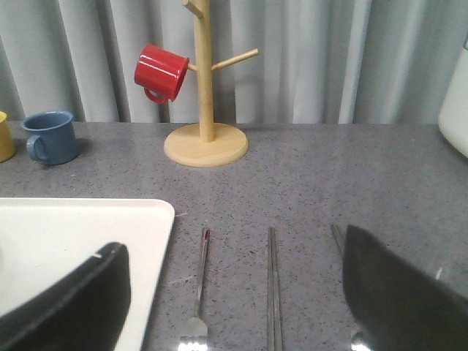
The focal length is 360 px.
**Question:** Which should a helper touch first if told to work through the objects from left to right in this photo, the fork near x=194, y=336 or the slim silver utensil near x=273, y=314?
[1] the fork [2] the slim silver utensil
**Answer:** 1

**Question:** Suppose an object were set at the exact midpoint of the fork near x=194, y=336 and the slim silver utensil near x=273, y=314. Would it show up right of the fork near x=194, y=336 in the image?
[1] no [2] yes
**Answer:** 2

